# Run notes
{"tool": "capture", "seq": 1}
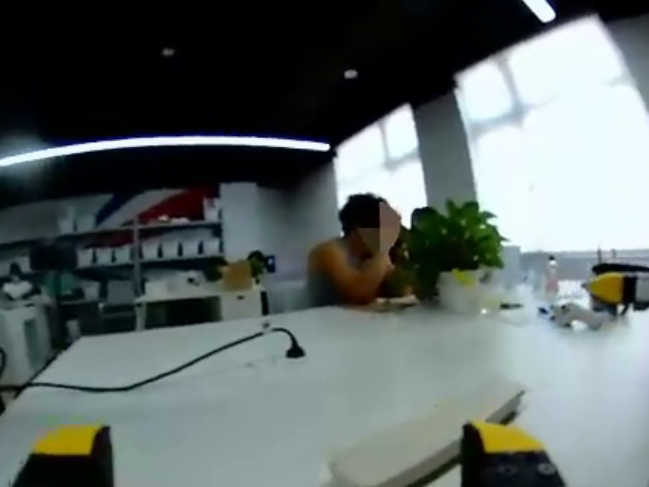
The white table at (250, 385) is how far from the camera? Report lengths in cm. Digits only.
44.4
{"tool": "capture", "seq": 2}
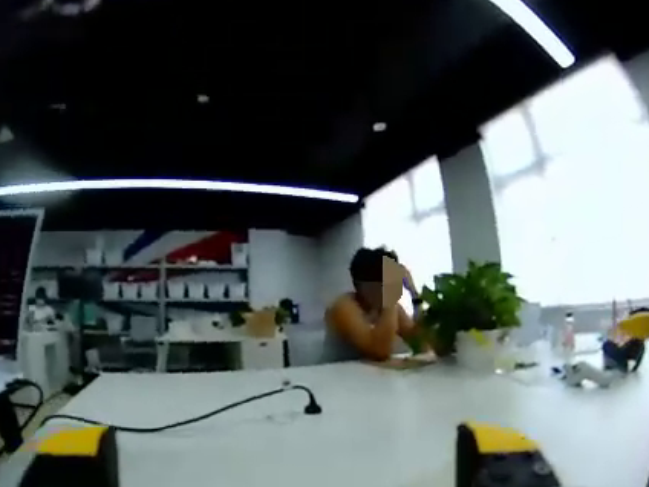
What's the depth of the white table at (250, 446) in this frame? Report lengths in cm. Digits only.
40.4
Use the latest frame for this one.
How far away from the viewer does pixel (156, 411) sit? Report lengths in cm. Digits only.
53.4
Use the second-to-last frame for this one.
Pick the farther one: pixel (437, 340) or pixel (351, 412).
pixel (437, 340)
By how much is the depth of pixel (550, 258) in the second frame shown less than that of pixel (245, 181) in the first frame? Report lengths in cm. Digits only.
332.0
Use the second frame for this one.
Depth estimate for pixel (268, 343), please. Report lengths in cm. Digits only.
284.3
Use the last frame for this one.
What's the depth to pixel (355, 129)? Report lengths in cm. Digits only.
311.0
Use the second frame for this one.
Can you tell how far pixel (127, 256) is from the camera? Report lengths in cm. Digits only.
437.8
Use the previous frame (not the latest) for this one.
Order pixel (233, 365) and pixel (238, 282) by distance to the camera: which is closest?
pixel (233, 365)
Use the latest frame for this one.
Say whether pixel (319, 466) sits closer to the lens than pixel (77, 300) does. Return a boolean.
True
